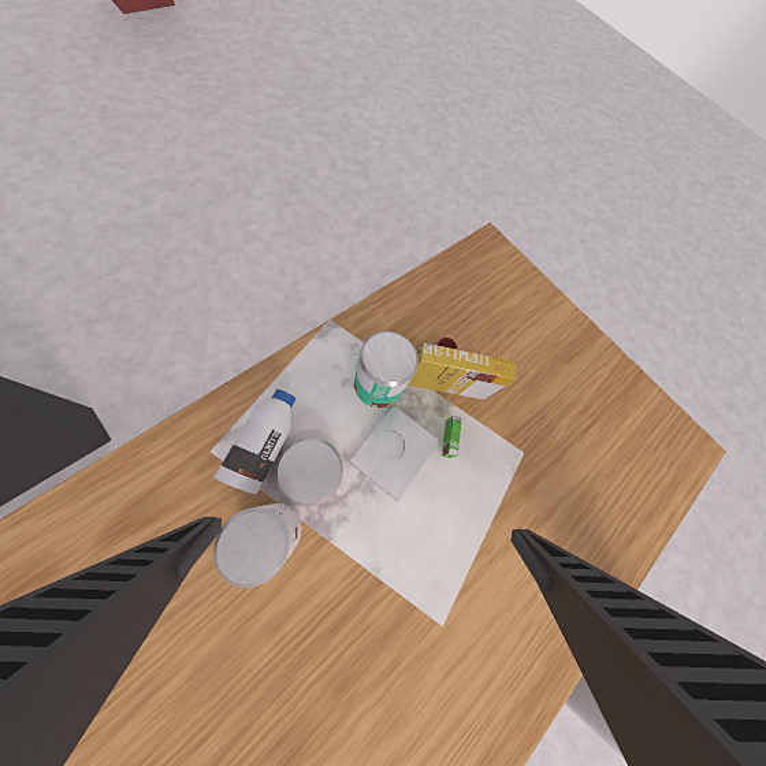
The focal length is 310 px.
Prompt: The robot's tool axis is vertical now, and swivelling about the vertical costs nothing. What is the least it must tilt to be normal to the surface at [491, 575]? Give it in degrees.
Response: 0 degrees

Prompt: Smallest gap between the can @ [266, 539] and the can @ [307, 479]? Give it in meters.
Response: 0.007 m

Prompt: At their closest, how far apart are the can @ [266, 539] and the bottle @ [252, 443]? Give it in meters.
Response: 0.017 m

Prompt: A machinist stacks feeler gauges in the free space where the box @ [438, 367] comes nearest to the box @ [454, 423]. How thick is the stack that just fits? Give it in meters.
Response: 0.045 m

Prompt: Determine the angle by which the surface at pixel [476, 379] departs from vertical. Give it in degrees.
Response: 1 degree

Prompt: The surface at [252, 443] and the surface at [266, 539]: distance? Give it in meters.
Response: 0.125 m

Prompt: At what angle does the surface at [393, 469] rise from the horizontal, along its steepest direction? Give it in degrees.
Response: 0 degrees

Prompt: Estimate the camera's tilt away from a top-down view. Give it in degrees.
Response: 21 degrees

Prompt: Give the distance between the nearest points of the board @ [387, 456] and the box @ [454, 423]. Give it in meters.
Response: 0.008 m

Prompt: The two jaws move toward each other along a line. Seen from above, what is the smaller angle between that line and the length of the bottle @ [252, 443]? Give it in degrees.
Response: 71 degrees

